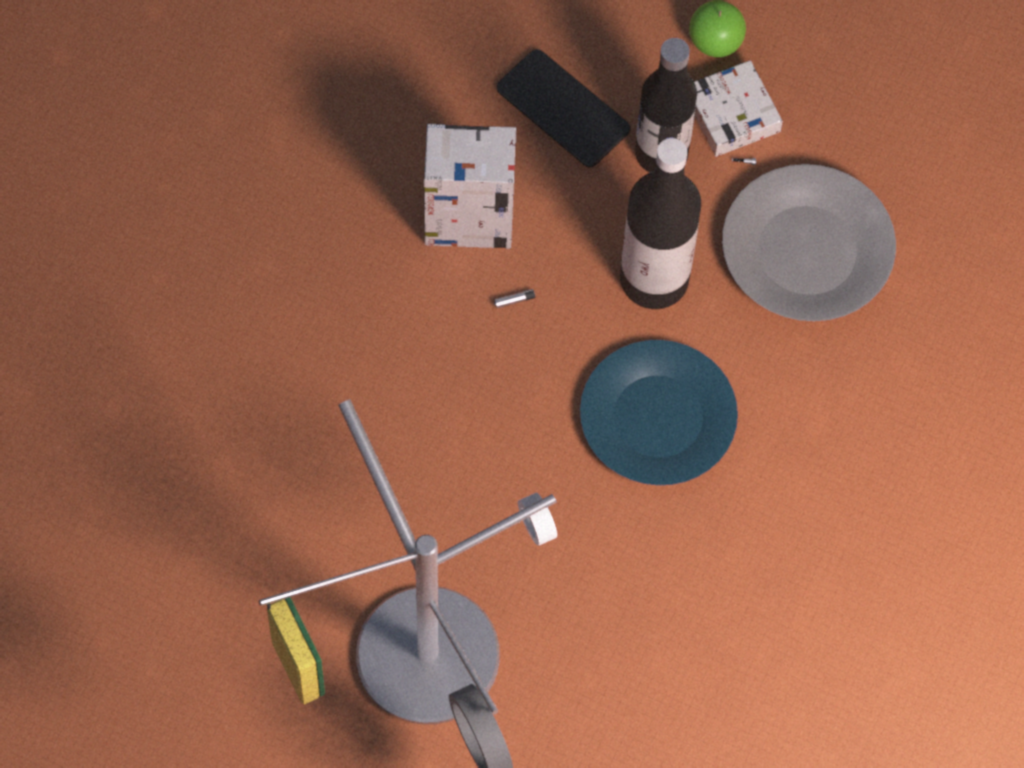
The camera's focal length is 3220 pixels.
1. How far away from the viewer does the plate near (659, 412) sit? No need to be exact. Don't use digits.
three hundred forty-five centimetres
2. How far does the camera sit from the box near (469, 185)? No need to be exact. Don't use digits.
three hundred thirty-nine centimetres
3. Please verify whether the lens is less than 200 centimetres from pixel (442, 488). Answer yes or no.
no
